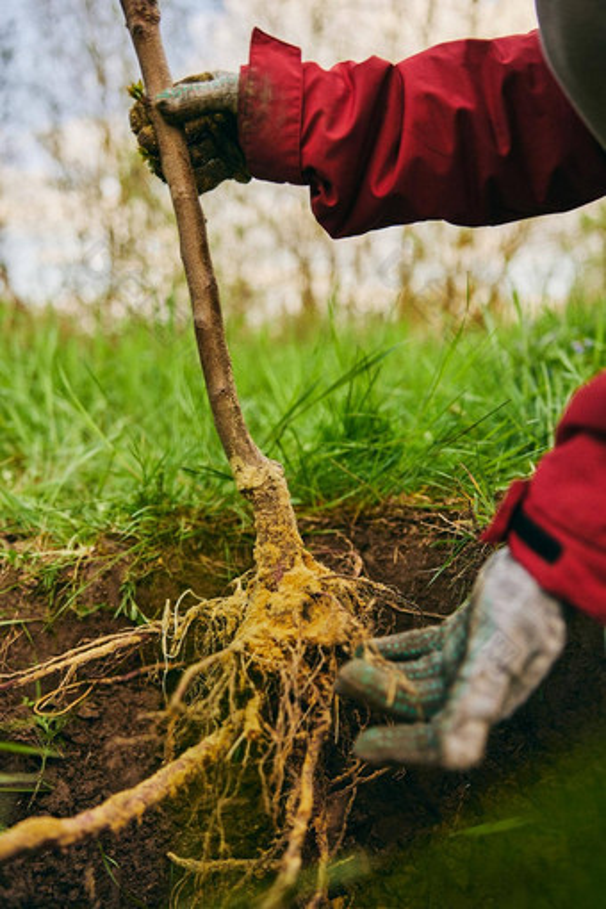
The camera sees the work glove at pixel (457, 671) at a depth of 62.2 cm.
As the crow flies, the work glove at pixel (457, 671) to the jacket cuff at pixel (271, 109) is 46.6 cm.
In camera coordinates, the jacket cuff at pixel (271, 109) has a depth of 73.6 cm.
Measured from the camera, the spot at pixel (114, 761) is 79.8 cm away.
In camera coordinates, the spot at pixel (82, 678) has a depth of 84.8 cm.
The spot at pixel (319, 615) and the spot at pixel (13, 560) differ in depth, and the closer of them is the spot at pixel (319, 615).
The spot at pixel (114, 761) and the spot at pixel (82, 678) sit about 8.9 cm from each other.
